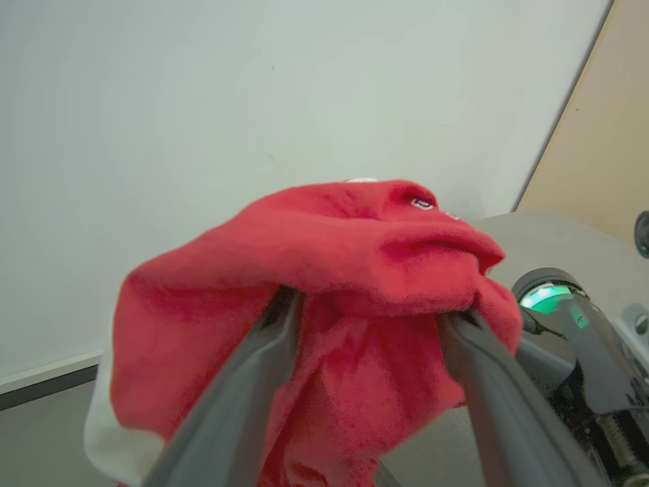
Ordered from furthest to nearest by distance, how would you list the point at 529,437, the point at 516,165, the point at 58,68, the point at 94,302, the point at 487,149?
the point at 516,165 → the point at 487,149 → the point at 94,302 → the point at 58,68 → the point at 529,437

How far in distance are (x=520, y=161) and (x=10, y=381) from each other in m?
1.723

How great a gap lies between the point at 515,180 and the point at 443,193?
1.891 feet

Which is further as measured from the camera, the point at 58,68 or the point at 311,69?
the point at 311,69

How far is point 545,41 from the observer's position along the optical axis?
105.2cm

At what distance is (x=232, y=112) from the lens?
59.5 cm

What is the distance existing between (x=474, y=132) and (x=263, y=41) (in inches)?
30.89

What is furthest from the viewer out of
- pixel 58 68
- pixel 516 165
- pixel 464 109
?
pixel 516 165

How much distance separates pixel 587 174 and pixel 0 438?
5.509 ft

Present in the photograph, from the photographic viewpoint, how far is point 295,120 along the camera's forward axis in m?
0.674

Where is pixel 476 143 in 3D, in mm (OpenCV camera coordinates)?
(526, -348, 1108)

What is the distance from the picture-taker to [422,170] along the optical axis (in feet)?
3.273

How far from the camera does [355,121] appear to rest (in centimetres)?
76.2

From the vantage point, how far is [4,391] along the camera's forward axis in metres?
0.566

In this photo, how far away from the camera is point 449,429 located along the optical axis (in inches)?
15.57

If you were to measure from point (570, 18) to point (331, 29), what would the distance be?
3.290 feet

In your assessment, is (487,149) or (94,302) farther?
(487,149)

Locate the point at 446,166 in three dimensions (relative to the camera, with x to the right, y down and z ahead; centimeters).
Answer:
(40.2, -25.6, 106.0)

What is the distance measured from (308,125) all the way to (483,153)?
770mm

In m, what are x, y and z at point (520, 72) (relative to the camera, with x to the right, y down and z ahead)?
(0.664, -0.582, 1.062)

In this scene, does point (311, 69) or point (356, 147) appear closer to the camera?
point (311, 69)

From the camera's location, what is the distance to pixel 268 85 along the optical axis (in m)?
0.611

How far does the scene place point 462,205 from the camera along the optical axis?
1.248 m
